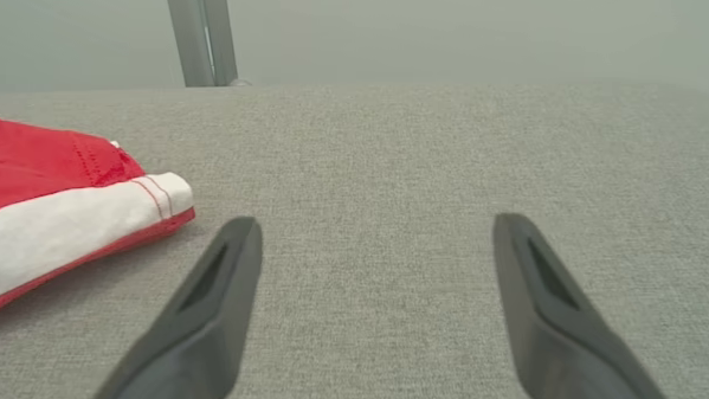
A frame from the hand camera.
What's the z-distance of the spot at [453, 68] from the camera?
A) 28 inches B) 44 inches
A
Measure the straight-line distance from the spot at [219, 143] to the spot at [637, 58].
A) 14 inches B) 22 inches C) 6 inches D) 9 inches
B
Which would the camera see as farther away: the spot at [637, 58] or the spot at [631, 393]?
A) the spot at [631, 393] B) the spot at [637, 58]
B
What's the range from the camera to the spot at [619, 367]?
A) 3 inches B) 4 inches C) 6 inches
A
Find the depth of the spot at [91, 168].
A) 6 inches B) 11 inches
B
